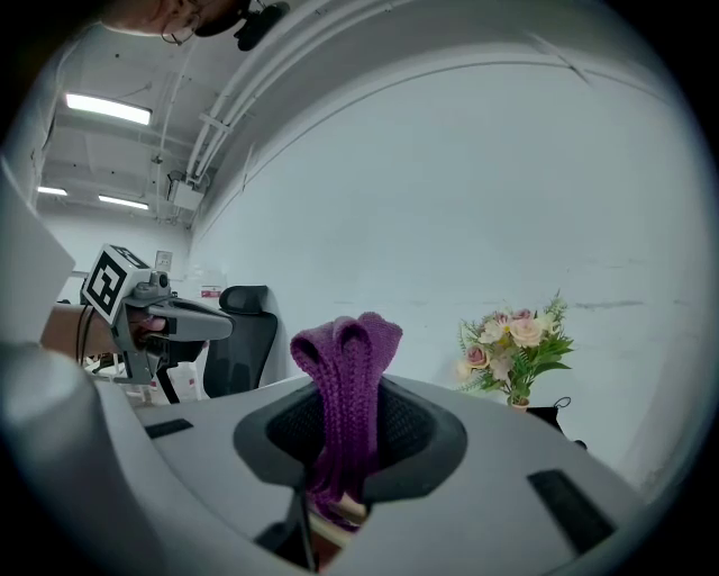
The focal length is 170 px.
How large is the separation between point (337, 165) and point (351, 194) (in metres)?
0.209

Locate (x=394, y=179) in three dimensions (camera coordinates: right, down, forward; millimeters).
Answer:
(129, -386, 530)

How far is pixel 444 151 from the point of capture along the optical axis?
44.0cm

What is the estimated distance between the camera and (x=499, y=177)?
0.353 metres

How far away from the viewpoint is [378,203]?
55.9 cm

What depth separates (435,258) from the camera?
44.8 cm

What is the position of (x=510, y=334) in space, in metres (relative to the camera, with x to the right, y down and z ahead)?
(0.208, 0.061, 0.183)

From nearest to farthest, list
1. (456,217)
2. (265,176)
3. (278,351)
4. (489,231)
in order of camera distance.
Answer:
(489,231) → (456,217) → (278,351) → (265,176)

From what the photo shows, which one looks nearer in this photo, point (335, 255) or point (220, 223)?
point (335, 255)

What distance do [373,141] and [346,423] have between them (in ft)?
2.869

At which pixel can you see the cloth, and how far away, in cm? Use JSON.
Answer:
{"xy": [347, 371], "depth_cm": 8.0}

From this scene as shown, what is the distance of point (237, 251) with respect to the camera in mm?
1208

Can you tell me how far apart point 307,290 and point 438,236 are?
1.775ft

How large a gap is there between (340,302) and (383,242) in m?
0.256

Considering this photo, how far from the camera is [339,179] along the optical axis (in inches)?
26.21

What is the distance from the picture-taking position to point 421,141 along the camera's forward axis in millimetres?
482

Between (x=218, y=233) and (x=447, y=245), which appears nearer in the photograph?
(x=447, y=245)

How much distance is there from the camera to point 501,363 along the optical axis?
0.198 metres
